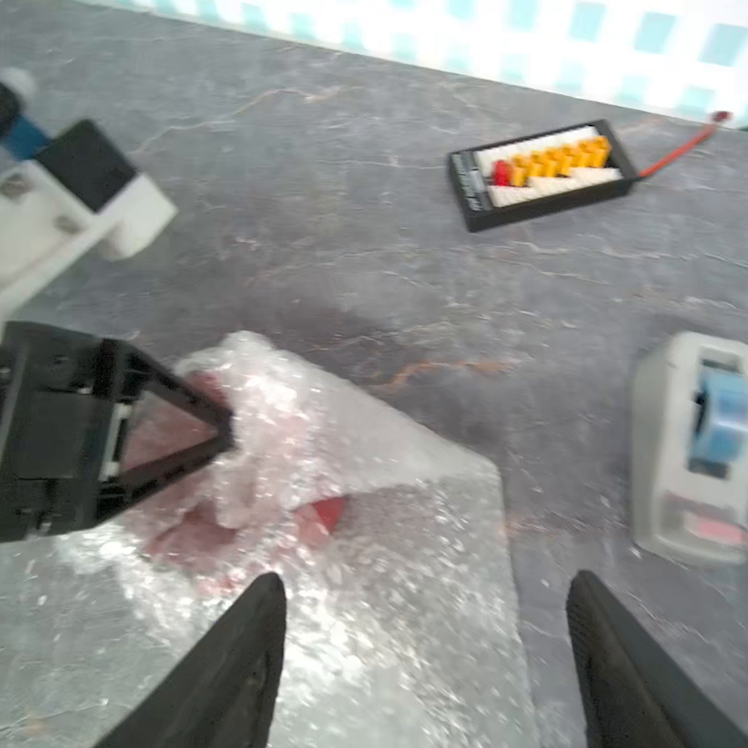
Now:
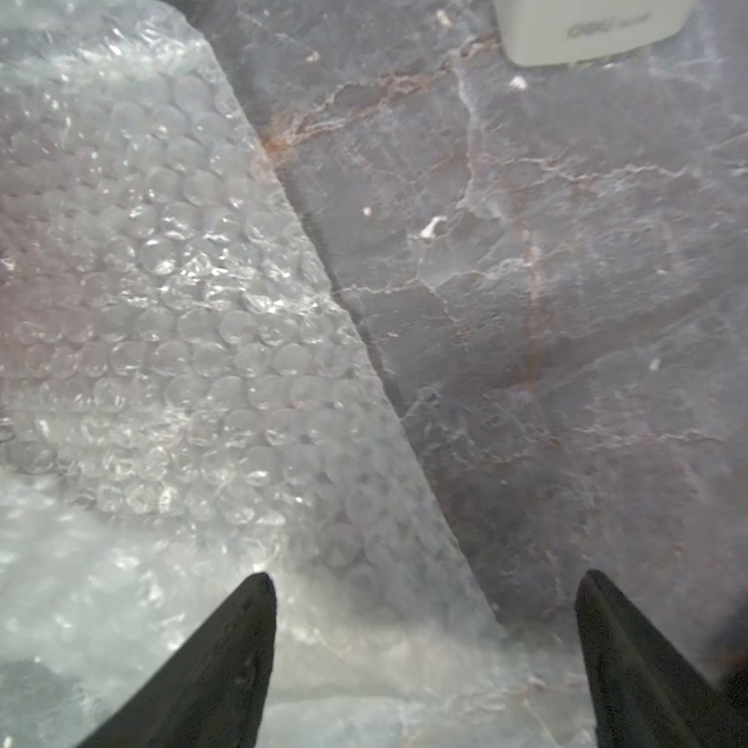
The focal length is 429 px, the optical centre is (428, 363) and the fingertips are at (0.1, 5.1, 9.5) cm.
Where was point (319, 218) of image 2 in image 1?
[520, 575]
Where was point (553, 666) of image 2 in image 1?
out of view
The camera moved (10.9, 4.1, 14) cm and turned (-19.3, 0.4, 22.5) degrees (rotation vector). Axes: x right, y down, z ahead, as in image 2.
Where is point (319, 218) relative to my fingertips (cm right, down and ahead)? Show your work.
In image 1: (520, 575)
Lens distortion: small
Without the rotation = (520, 575) rotated by (19.3, -0.4, -22.5) degrees = (551, 374)
Shift in x = 551 − 319 = 232 px
Pixels from centre = 551 − 428 = 123 px
Depth = (focal length × move right − pixels from centre × move ahead) ÷ shift = (429 × 10.9 − 123 × 14) ÷ 232 = (4676.1 − 1722) ÷ 232 = 2954.1 ÷ 232 = 12.7 cm
Right of the camera ≈ -3.3 cm
Down from the camera ≈ -4.0 cm
From the fingertips = (right, down, depth) − fingertips = (-3.3, -4.0, 12.7) − (0.1, 5.1, 9.5) = (-3.4, -9.1, 3.2) cm
Is that point where the fingertips would close? no
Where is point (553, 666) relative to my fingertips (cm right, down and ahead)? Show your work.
In image 1: out of view, so can't triangulate
Depth by eye ≈ 11.9 cm
Right of the camera ≈ 3.5 cm
Down from the camera ≈ 7.8 cm
From the fingertips = (right, down, depth) − fingertips = (3.5, 7.8, 11.9) − (0.1, 5.1, 9.5) = (3.4, 2.7, 2.4) cm
Is that point where the fingertips would close? no
